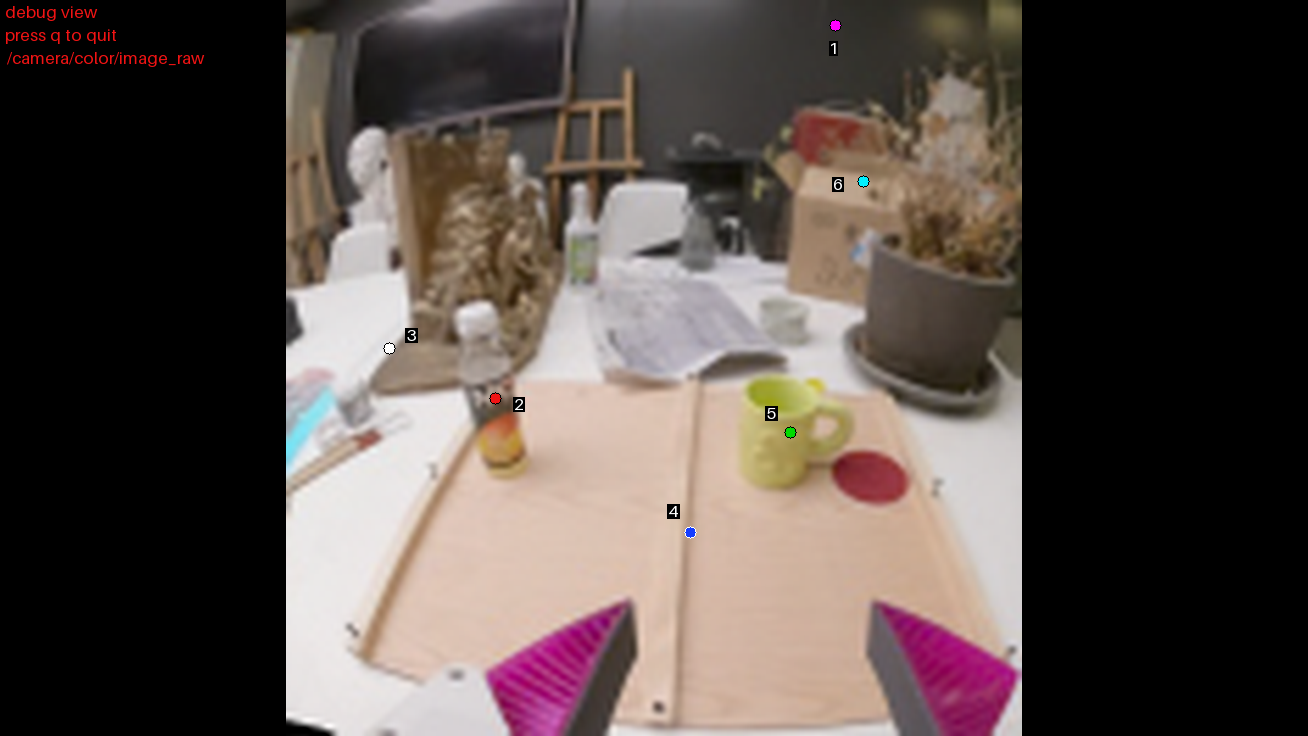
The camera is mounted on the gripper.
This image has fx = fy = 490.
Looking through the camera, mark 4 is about 444 millimetres away.
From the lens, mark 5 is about 454 millimetres away.
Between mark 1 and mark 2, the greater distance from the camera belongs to mark 1.
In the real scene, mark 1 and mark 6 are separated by 1951 millimetres, point to point.
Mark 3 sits 849 millimetres from the camera.
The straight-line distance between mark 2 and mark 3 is 527 millimetres.
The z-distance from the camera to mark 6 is 894 millimetres.
